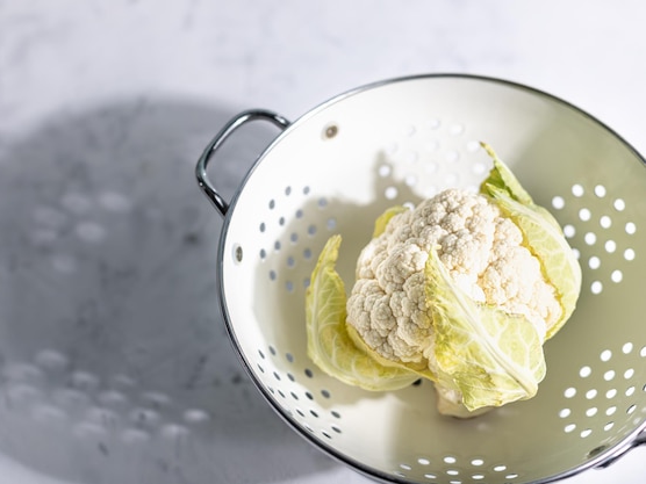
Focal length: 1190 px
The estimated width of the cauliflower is 158 millimeters.
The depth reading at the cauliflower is 636 millimeters.
